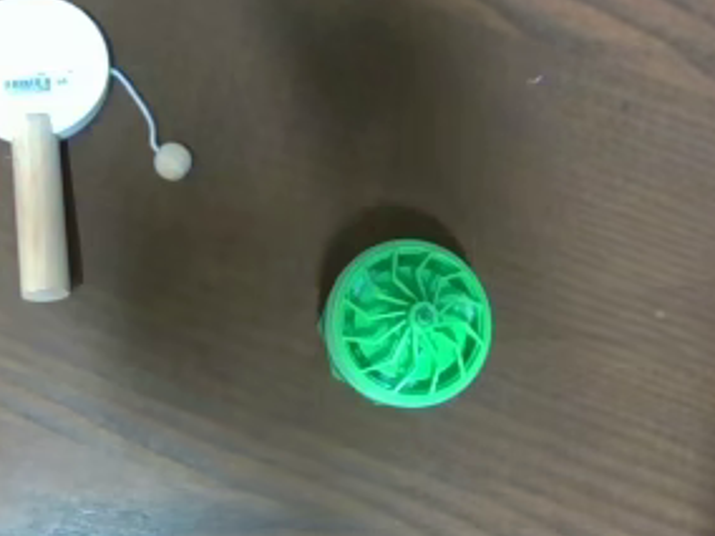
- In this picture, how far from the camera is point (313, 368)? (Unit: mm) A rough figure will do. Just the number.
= 270
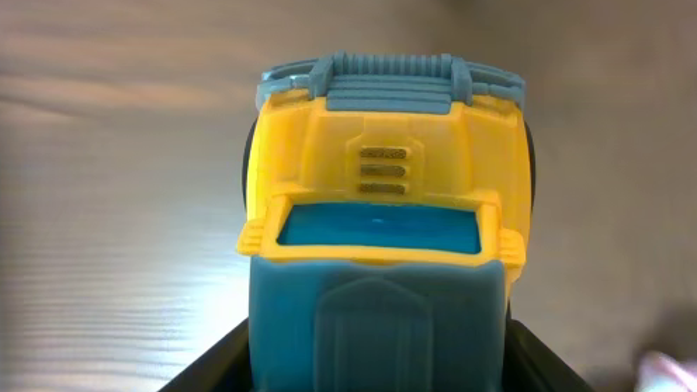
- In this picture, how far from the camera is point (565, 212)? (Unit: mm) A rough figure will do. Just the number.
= 263
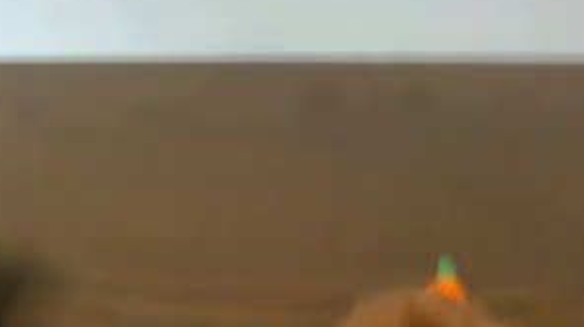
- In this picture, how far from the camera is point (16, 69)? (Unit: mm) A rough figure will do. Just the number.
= 602
